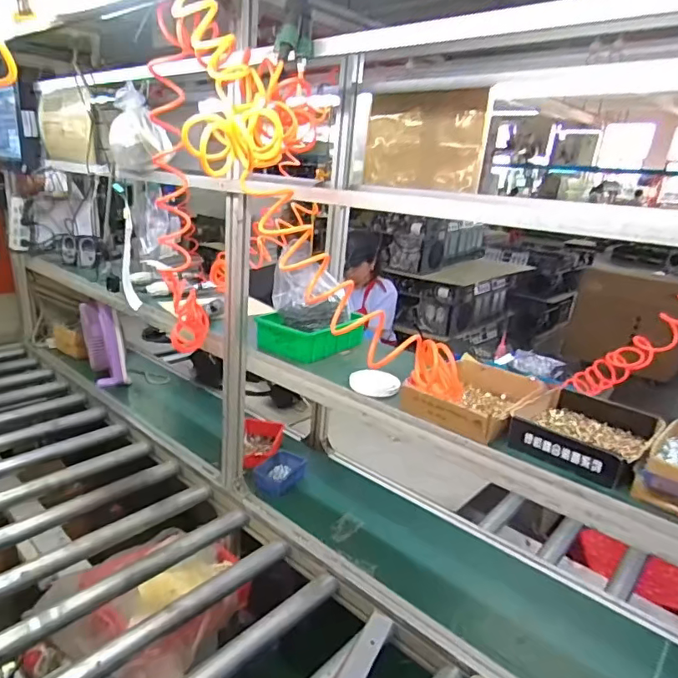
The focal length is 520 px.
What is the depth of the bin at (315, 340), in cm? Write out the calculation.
Opposite edges: (255, 323), (363, 339)
Physical span ≈ 27.0 cm
Span in pixels = √((363 − 255)² + (339 − 323)²) = 109 px
Distance from the camera = focal length × physical span ÷ span in pixels = 520 × 27.0 ÷ 109 = 128.8 cm
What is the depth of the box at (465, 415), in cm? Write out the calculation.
Opposite edges: (400, 406), (556, 393)
Physical span ≈ 29.3 cm
Span in pixels = √((556 − 400)² + (406 − 393)²) = 157 px
Distance from the camera = focal length × physical span ÷ span in pixels = 520 × 29.3 ÷ 157 = 97.0 cm
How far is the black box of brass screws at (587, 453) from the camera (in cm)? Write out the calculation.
Opposite edges: (509, 421), (633, 474)
Physical span ≈ 22.5 cm
Span in pixels = √((633 − 509)² + (474 − 421)²) = 135 px
Distance from the camera = focal length × physical span ÷ span in pixels = 520 × 22.5 ÷ 135 = 86.7 cm
